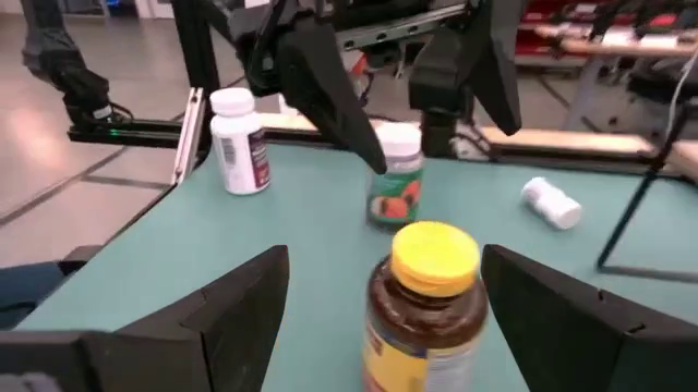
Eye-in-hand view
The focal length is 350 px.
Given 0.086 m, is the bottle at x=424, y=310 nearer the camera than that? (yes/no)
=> no
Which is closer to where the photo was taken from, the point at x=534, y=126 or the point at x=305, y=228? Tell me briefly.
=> The point at x=305, y=228, by the look of it.
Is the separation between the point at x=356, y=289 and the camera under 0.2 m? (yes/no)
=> no
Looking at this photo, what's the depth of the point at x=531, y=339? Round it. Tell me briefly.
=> About 0.08 m.
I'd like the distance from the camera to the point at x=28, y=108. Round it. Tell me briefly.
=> Close to 3.12 m.
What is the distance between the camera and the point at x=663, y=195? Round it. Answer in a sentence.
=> It's roughly 0.48 m from the lens.
